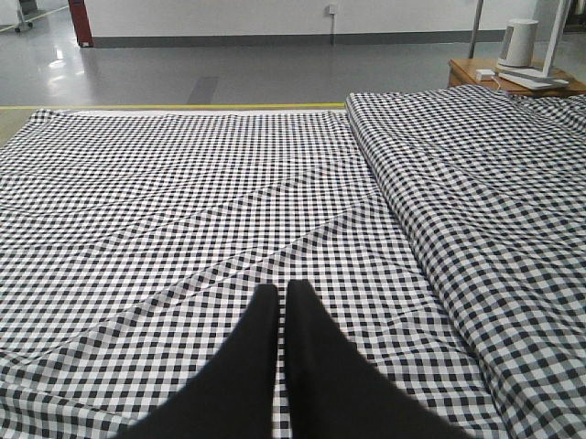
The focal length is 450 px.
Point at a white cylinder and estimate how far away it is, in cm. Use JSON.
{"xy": [515, 54], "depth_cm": 188.4}
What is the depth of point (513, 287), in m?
0.631
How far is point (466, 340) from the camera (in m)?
0.588
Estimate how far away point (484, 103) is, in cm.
129.0
